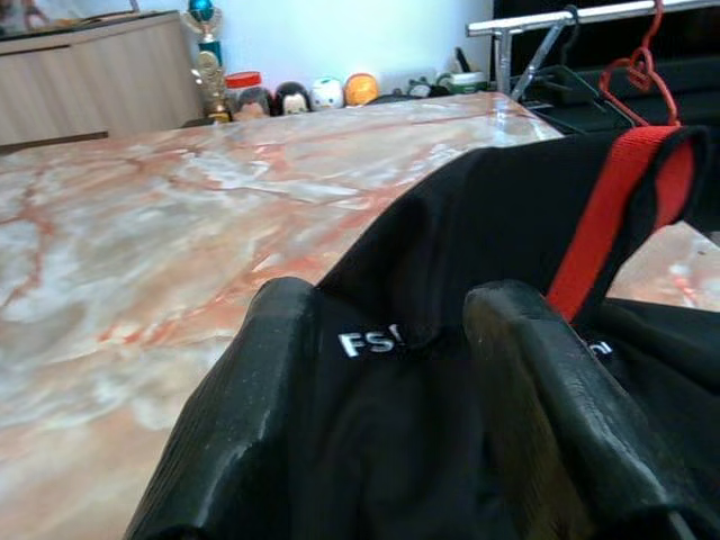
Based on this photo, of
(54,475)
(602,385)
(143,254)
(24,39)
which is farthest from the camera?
(24,39)

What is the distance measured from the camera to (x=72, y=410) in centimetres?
25.8

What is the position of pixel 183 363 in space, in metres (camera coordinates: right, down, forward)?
(-0.111, 0.060, 0.279)

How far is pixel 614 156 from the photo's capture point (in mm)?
163

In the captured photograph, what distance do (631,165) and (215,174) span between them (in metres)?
0.495

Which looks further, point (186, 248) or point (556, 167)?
point (186, 248)

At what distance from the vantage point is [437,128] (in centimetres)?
62.5

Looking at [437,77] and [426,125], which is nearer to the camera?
[426,125]

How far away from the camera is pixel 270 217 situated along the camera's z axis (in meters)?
0.440

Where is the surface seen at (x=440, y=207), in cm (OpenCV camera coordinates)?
(3.3, -2.6, 19.9)

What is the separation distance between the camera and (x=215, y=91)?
3.980ft

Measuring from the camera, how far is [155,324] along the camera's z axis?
31.7 centimetres

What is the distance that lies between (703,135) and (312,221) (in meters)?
0.313

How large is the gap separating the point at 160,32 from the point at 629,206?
1.195 meters

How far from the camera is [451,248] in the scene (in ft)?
0.656

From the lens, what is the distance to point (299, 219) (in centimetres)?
43.0

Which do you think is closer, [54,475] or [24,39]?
[54,475]

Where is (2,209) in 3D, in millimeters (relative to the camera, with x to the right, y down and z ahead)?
(-435, -68, 547)

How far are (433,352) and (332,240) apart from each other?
0.185 meters

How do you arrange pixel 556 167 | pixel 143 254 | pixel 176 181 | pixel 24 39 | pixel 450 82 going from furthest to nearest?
1. pixel 450 82
2. pixel 24 39
3. pixel 176 181
4. pixel 143 254
5. pixel 556 167

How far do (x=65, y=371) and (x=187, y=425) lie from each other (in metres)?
0.284

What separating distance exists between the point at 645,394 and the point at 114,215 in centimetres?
50.4

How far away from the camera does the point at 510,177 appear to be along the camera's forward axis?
0.615 ft
